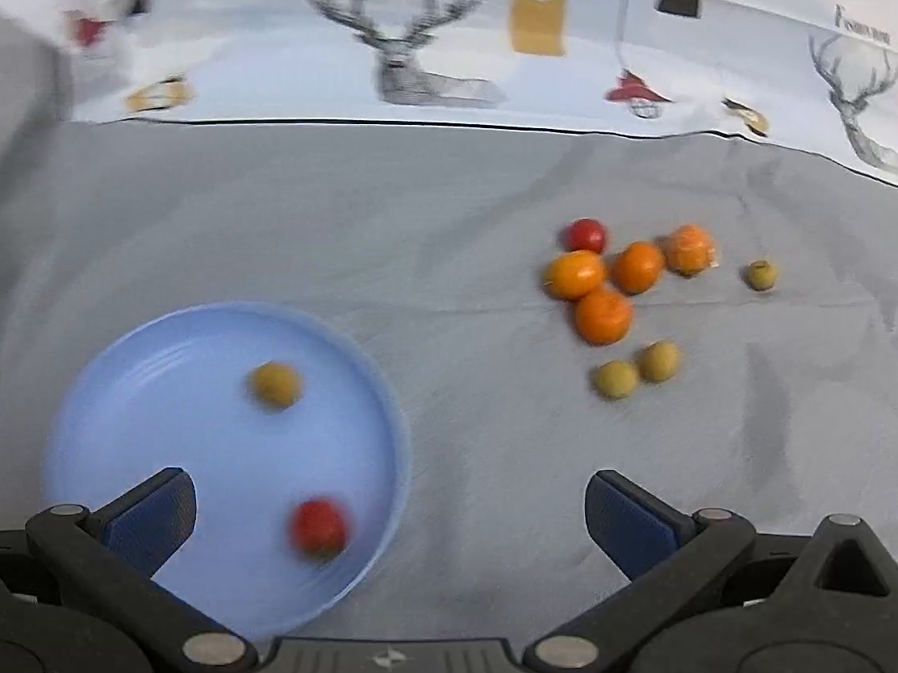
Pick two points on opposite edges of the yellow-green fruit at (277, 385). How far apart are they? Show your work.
Physical span ≈ 2.8 cm
Edges: (261, 365), (292, 404)
Span in the image = √((292 - 261)² + (404 - 365)²) = 50 px
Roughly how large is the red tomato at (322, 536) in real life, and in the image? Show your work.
Physical span ≈ 3.1 cm
Edges: (305, 502), (333, 558)
Span in the image = √((333 - 305)² + (558 - 502)²) = 63 px
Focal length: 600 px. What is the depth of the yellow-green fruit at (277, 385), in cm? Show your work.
Distance from the camera = focal length · physical span / span in the image = 600 · 2.8 / 50 = 33.6 cm
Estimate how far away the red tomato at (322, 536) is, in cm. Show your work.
Distance from the camera = focal length · physical span / span in the image = 600 · 3.1 / 63 = 29.5 cm
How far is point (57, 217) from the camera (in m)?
0.397
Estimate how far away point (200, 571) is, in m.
0.275
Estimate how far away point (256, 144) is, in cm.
46.6
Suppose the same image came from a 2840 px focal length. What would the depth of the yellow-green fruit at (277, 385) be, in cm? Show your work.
Distance from the camera = focal length · physical span / span in the image = 2840 · 2.8 / 50 = 159.0 cm
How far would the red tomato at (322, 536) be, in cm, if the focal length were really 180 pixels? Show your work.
Distance from the camera = focal length · physical span / span in the image = 180 · 3.1 / 63 = 8.9 cm
